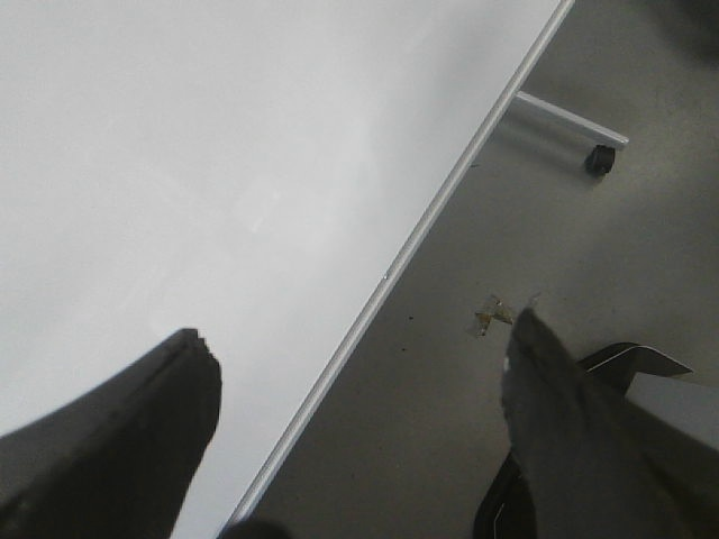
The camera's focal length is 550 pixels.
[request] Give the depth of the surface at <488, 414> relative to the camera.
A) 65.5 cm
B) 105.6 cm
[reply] B
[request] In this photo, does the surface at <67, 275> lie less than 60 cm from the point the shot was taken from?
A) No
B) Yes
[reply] B
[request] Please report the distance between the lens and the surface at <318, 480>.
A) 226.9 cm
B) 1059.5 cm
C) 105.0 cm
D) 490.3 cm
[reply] C
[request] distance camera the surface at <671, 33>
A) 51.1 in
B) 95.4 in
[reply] A
